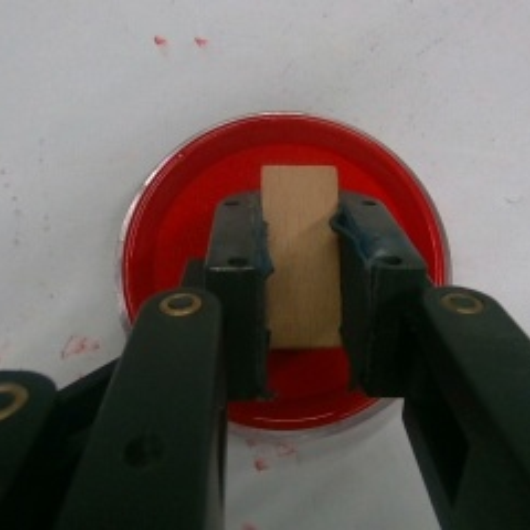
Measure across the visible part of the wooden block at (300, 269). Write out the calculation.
Actual size ≈ 3.9 cm
Endpoints: (298, 165), (303, 346)
Size in the image = sqrt((303 - 298)^2 + (346 - 165)^2) = 181 px
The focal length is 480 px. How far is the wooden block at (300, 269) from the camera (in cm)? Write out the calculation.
Depth = focal length * actual size / size in the image = 480 * 3.9 / 181 = 10.3 cm
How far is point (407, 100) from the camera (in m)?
0.138
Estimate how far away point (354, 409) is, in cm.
10.6
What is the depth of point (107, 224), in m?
0.129
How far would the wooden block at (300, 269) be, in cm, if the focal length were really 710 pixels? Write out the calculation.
Depth = focal length * actual size / size in the image = 710 * 3.9 / 181 = 15.3 cm
